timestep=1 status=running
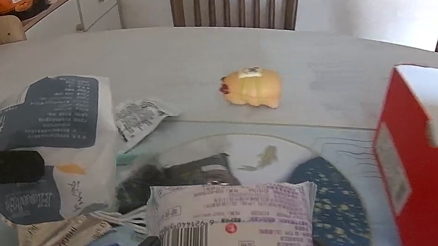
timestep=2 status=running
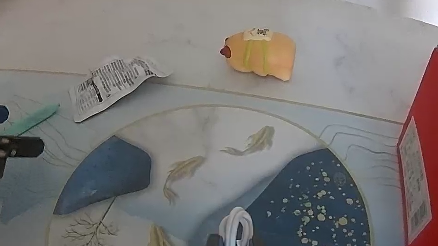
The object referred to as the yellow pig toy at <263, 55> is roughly 7.3 cm long.
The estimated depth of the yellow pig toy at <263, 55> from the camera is 32.6 cm.
